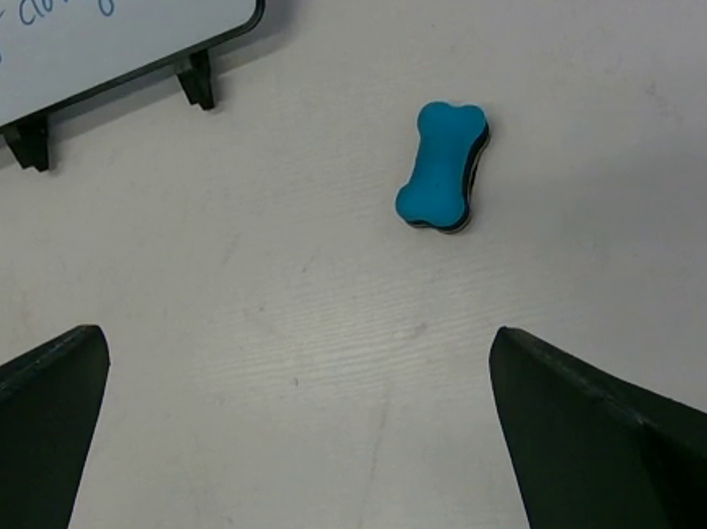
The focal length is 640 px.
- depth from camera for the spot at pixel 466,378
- Approximately 14.0 inches.
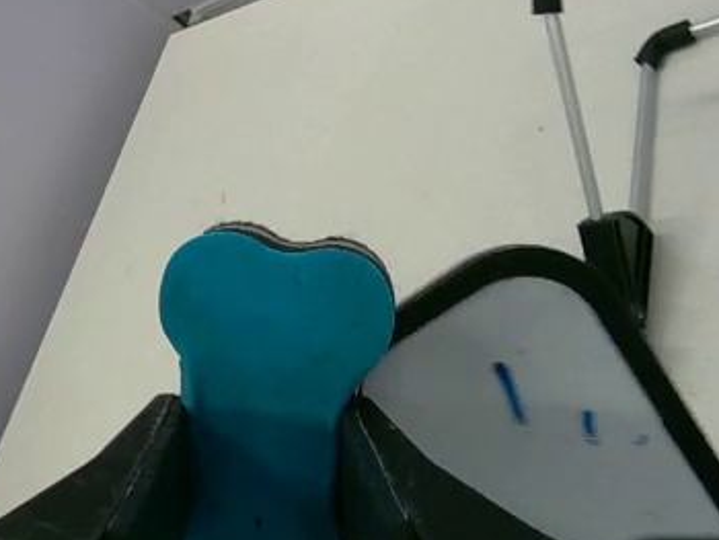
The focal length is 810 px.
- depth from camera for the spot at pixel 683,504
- Approximately 5.9 inches.
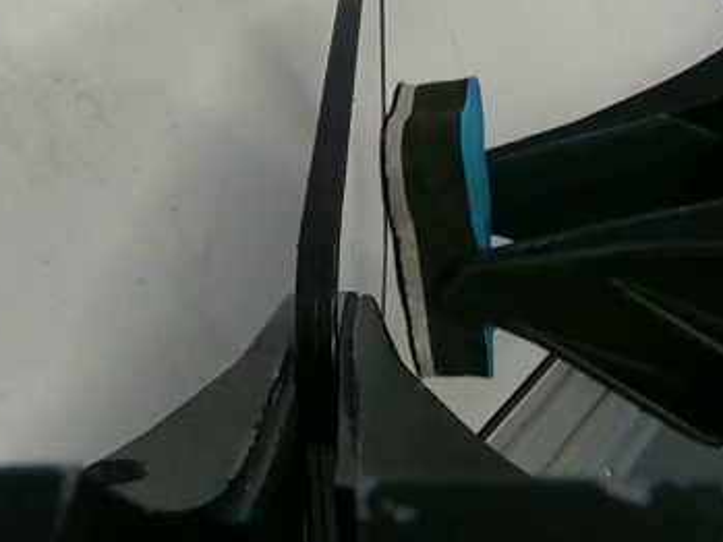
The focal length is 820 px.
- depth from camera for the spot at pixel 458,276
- Approximately 7.3 inches.
